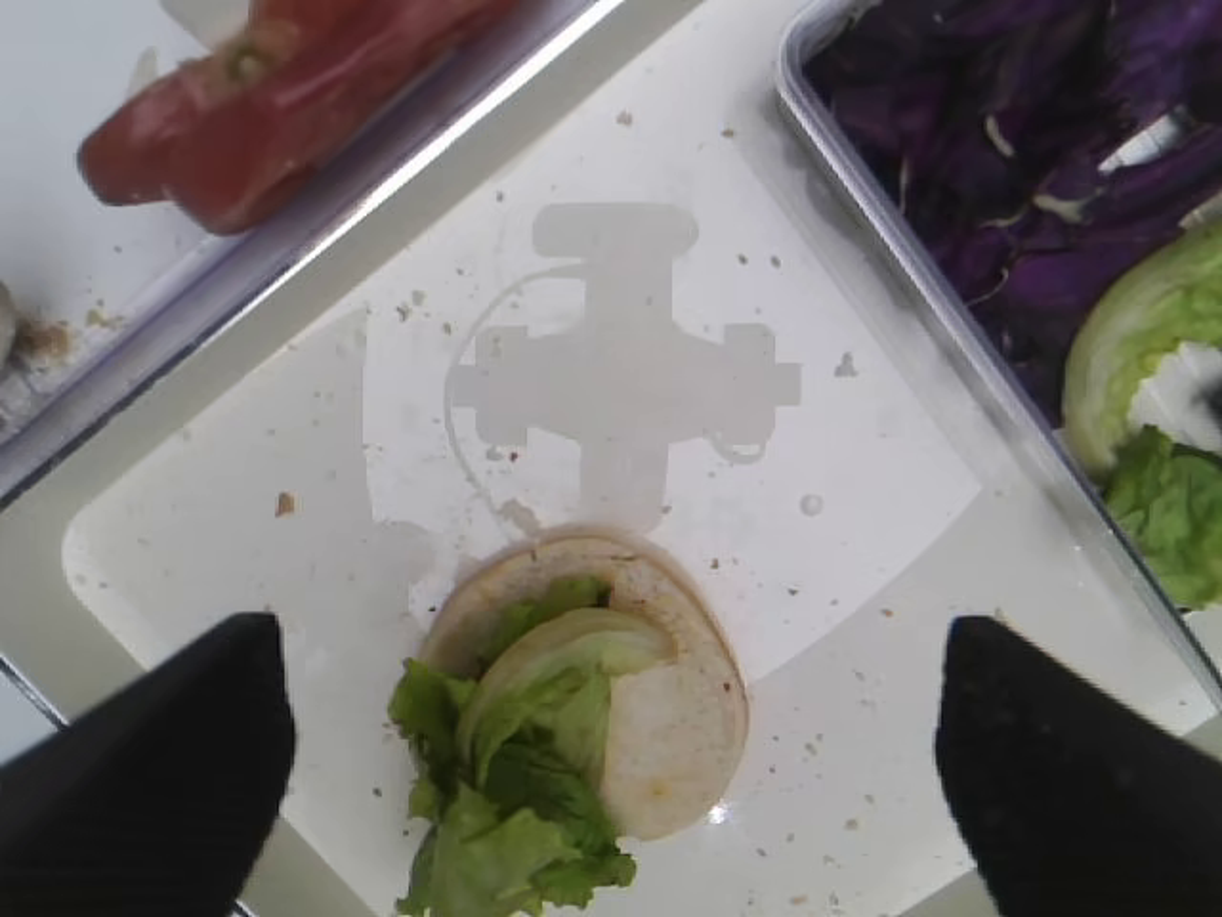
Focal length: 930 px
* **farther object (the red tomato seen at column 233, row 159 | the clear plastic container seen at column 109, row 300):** the clear plastic container
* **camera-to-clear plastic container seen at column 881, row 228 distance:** 19 cm
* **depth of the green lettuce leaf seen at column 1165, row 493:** 23 cm
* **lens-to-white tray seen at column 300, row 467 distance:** 25 cm
